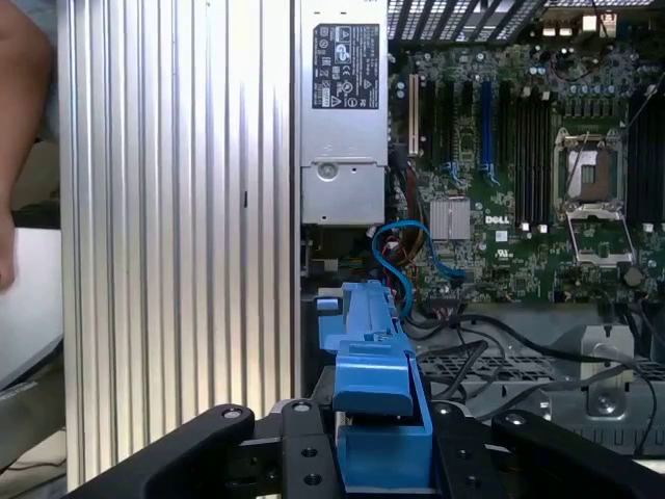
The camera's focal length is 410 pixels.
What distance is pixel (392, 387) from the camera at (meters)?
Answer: around 0.103 m
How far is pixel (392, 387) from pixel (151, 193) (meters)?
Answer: around 0.440 m
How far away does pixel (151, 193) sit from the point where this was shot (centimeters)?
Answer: around 46.9 cm
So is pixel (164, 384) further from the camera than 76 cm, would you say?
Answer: no
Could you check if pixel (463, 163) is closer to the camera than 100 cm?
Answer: yes
